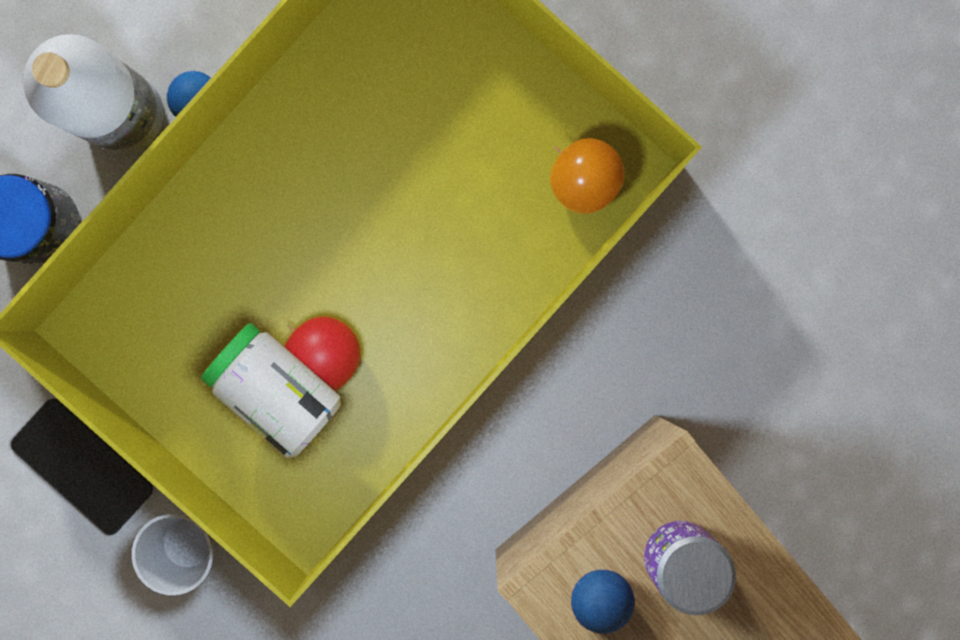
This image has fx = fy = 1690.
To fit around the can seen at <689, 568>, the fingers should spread 0.06 m.
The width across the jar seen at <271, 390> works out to 0.08 m.
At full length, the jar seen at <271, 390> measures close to 0.12 m.
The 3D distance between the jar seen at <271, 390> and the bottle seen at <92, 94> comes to 0.33 m.
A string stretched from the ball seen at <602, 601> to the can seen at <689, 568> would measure 0.10 m.
